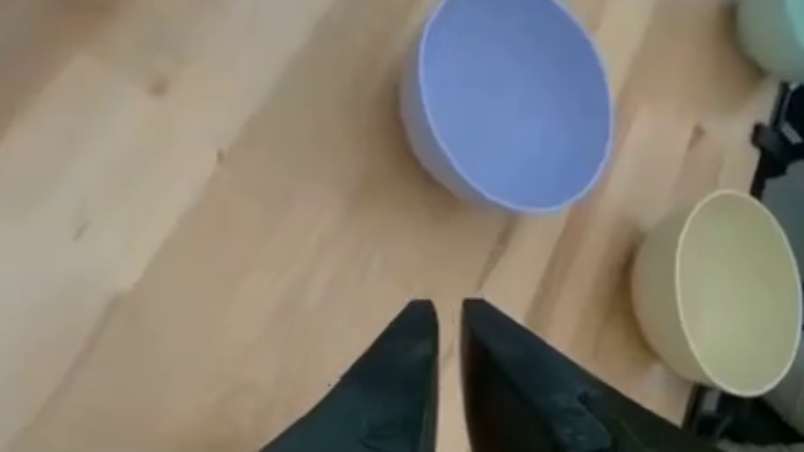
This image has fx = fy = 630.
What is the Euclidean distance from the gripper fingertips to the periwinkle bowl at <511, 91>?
The periwinkle bowl at <511, 91> is 35.6 cm away.

